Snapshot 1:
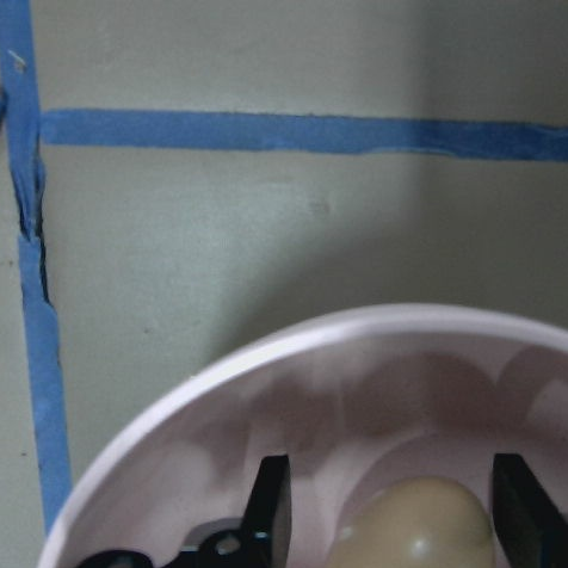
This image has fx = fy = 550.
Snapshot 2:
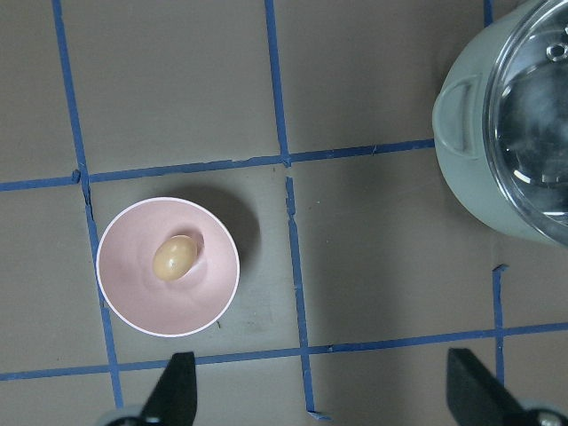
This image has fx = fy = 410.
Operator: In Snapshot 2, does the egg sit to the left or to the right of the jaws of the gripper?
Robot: Left.
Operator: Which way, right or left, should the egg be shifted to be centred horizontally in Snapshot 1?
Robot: Left.
